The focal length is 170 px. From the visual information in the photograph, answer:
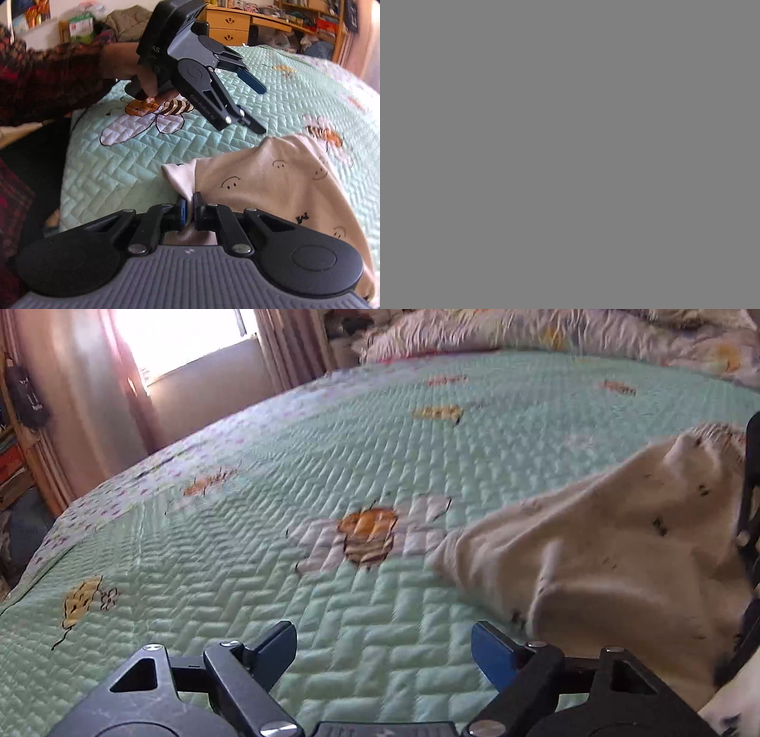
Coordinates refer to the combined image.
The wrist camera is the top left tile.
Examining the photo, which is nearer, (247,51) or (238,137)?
(238,137)

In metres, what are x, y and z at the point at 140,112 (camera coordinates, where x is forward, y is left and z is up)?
(0.275, 0.082, 0.069)

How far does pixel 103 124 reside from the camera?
0.868 ft

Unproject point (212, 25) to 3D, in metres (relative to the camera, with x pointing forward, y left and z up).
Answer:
(1.080, -0.170, 0.991)

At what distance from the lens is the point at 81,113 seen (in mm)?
292

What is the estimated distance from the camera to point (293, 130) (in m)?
0.267

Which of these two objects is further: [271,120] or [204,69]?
[271,120]

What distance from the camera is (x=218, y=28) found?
111.0 cm

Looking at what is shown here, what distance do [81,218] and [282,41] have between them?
7.733 feet

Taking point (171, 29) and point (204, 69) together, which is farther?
point (204, 69)

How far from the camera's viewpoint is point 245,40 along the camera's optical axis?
1244 mm

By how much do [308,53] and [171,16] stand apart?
228.5cm

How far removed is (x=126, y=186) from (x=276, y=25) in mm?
1877

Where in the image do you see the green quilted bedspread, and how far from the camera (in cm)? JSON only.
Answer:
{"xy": [118, 166], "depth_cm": 20.7}

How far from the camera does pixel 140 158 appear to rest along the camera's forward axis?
0.218 metres

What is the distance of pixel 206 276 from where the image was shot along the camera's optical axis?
0.043 metres

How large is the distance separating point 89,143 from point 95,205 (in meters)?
0.110

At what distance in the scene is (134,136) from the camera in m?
0.246
